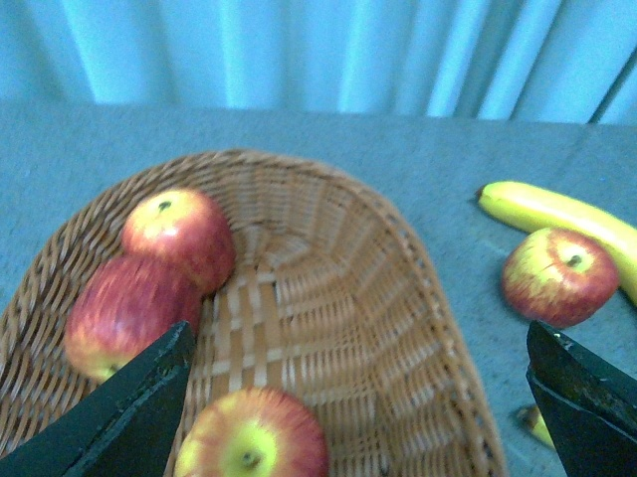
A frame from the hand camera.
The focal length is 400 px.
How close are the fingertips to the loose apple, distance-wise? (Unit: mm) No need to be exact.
About 219 millimetres.
